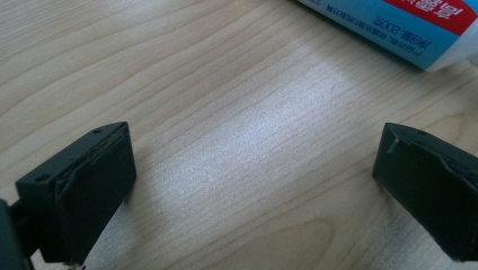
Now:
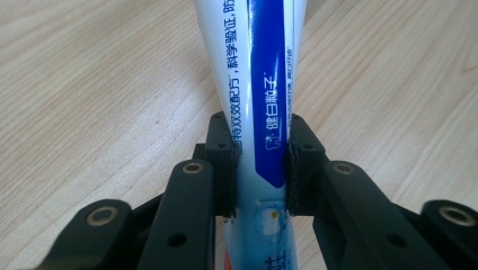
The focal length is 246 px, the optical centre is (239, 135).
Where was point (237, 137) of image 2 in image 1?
moved
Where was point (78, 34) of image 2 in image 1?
out of view
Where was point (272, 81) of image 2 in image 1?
moved
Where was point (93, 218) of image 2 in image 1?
on the gripper
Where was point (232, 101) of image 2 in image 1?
moved
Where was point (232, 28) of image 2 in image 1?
out of view
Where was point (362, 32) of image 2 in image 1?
out of view
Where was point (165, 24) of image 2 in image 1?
out of view
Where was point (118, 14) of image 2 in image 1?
out of view
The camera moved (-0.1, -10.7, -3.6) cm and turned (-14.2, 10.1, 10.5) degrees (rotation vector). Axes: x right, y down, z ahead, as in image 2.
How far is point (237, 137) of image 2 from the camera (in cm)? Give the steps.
In image 1: it moved, so can't triangulate
Estimated depth ≈ 8.2 cm
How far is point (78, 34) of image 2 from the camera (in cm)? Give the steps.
In image 1: out of view, so can't triangulate
Estimated depth ≈ 14.8 cm
